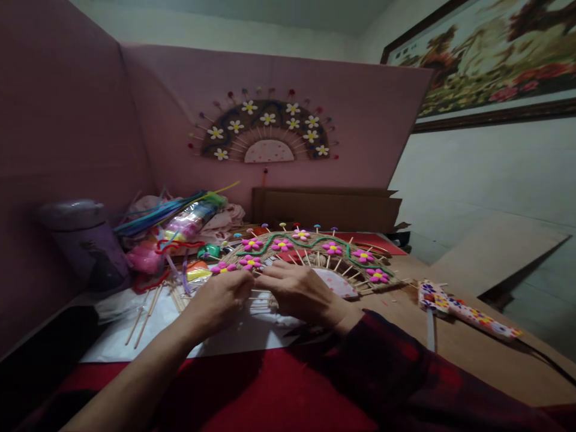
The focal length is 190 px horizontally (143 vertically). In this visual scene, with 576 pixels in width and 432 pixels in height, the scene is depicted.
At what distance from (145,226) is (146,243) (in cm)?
4.9

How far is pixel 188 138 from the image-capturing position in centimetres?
48.2

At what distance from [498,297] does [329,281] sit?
145.0 centimetres

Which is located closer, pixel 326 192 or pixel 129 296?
pixel 129 296

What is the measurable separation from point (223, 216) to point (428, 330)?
1.659 feet

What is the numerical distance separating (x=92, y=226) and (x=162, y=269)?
0.575 ft

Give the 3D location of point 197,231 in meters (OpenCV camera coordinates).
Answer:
(-0.234, 0.051, 0.457)

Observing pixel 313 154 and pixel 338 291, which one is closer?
pixel 338 291

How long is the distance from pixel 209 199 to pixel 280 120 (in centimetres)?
34.6

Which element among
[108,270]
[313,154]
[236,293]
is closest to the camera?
[236,293]

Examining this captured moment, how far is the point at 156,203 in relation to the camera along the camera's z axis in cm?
43.3

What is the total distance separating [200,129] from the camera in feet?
1.571

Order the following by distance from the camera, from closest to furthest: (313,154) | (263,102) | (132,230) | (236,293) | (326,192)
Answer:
(236,293) → (132,230) → (263,102) → (313,154) → (326,192)

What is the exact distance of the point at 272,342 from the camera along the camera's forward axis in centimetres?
26.4

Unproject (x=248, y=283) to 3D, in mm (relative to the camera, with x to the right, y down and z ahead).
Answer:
(-58, 131, 269)

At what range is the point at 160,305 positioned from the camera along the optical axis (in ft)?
0.979

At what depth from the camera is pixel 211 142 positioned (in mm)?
493

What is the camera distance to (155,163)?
502 millimetres

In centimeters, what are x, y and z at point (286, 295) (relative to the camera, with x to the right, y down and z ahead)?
(-0.3, 13.3, 23.4)

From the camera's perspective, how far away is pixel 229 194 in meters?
0.585

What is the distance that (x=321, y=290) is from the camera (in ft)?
0.834

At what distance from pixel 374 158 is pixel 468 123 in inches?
43.69

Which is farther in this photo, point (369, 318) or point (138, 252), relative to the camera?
point (138, 252)
